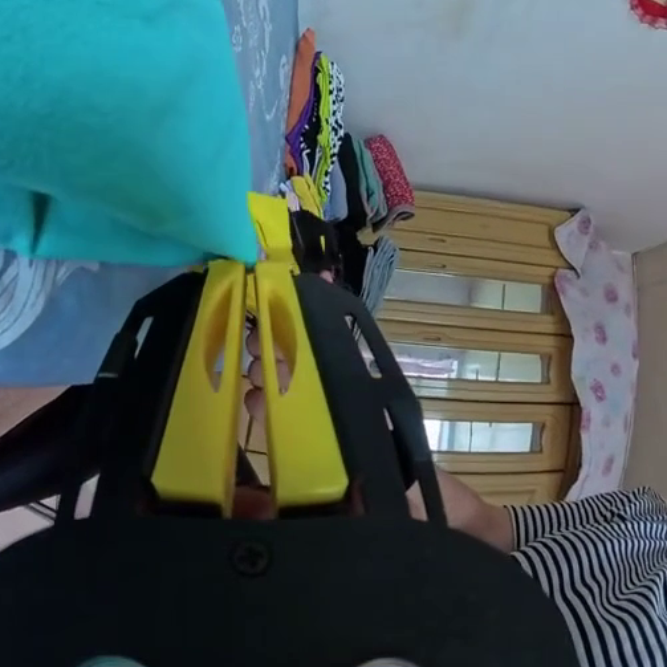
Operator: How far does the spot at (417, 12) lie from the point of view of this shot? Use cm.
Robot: roughly 146.3 cm
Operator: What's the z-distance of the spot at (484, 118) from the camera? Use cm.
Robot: roughly 229.9 cm
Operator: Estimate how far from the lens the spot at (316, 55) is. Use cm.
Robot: roughly 155.6 cm
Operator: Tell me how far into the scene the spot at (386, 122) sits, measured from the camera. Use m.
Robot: roughly 2.454 m
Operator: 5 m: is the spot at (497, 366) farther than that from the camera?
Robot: nope
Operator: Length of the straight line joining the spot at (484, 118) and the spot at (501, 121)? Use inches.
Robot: roughly 5.4 in
